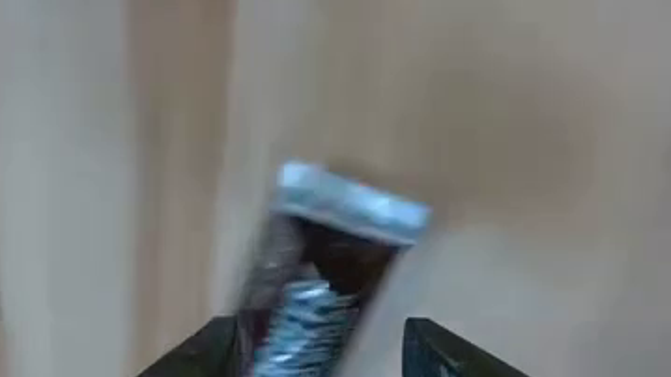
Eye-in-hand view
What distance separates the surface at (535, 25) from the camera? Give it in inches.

4.8

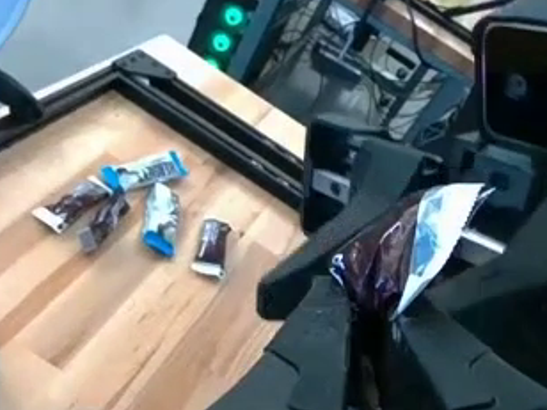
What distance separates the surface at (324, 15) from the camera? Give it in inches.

108.5

